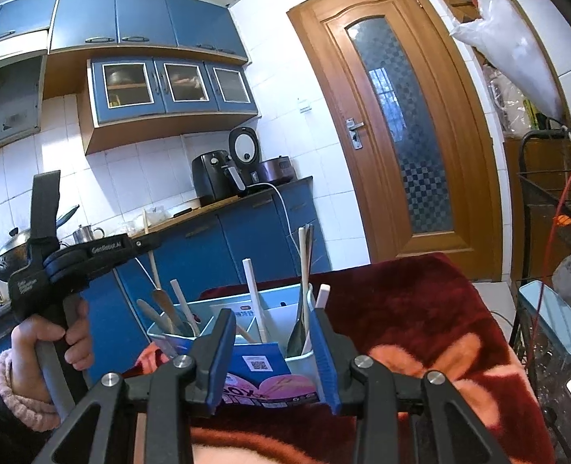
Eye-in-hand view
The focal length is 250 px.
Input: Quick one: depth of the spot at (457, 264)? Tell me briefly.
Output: 1.18 m or so.
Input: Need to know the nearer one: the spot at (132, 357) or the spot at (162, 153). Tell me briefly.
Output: Closer: the spot at (132, 357)
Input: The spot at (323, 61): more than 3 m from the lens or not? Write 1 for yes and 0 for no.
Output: 0
